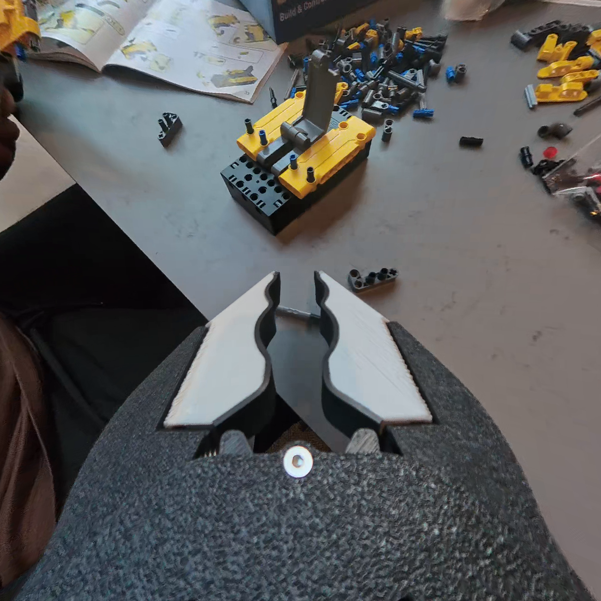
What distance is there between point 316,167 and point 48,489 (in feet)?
1.118

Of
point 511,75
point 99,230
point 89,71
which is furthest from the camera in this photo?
point 99,230

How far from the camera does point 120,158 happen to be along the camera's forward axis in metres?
0.232

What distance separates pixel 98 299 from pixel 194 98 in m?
0.278

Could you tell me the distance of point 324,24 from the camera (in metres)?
0.264

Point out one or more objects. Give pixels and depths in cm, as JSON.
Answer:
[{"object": "thin dark axle", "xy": [294, 313], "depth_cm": 16.9}, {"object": "desk", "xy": [455, 309], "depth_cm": 16.5}, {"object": "partly built model", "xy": [302, 156], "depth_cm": 17.4}, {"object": "open instruction booklet", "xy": [182, 48], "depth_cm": 26.2}]

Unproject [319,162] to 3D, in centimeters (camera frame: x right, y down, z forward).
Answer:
(1.3, -9.4, 17.1)

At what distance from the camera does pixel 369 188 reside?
0.200 metres

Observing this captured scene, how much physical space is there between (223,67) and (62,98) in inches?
6.88

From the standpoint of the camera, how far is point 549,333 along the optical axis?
155 millimetres

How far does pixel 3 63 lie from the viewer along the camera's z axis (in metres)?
0.199

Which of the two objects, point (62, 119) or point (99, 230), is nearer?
point (62, 119)

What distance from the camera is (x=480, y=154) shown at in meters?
0.200

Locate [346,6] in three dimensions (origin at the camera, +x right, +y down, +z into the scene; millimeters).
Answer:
(47, -303, 260)

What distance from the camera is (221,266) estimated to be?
190 millimetres

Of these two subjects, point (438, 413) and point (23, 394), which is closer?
point (438, 413)

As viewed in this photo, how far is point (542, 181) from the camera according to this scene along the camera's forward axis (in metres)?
0.186

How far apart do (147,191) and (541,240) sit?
30.6 cm
